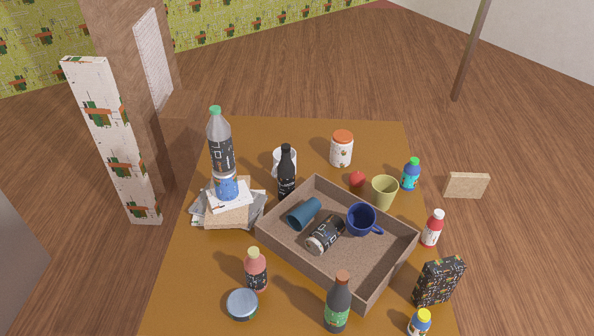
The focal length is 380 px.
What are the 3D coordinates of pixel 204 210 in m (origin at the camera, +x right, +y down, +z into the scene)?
(-0.305, 0.139, 1.251)

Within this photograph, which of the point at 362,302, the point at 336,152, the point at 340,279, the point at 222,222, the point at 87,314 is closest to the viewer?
the point at 340,279

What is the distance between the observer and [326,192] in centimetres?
133.2

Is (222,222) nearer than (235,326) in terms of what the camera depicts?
No

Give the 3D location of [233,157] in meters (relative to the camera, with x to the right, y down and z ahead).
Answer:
(-0.189, -0.030, 1.135)

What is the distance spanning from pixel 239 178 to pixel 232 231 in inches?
7.76

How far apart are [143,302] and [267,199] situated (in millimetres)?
1125

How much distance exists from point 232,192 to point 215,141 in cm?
20.4

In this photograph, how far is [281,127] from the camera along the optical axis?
1.635m

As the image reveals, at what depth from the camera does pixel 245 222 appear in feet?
3.888

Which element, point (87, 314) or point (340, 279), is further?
point (87, 314)

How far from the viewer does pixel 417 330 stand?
0.938m

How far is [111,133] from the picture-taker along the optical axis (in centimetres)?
186.3

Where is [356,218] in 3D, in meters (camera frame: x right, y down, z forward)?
(0.186, 0.158, 1.183)

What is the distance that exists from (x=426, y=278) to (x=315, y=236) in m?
0.327

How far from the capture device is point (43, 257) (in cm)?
208.8

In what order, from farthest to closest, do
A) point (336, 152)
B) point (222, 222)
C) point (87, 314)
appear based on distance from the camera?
point (87, 314) → point (336, 152) → point (222, 222)

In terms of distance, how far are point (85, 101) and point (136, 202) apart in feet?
2.248

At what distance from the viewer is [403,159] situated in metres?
1.493

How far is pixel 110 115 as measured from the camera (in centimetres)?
178.8

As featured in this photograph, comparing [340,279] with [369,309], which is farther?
[369,309]

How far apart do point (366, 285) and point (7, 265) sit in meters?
1.767

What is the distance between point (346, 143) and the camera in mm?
1370
